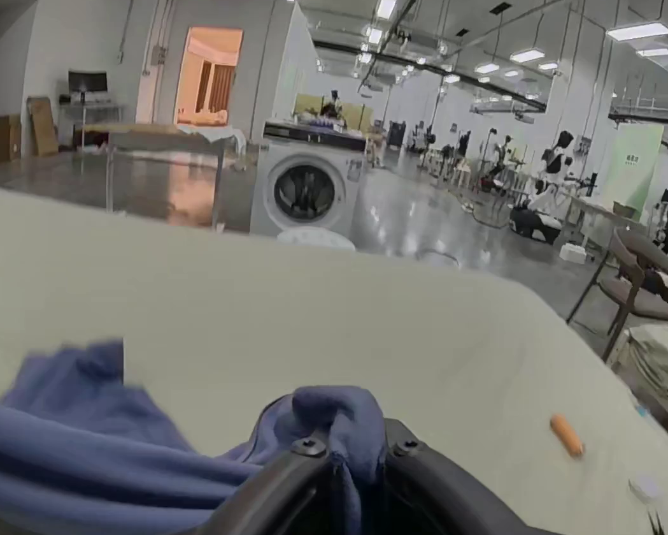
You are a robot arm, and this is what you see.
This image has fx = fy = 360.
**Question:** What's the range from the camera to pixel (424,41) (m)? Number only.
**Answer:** 7.046

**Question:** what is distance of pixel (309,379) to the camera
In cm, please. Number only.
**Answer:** 48.3

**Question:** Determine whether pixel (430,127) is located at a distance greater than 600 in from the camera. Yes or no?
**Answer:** no

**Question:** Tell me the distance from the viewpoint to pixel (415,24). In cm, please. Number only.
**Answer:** 732.9

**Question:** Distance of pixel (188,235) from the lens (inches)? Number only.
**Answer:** 35.3

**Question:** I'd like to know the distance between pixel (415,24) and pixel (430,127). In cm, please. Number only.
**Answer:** 277.4

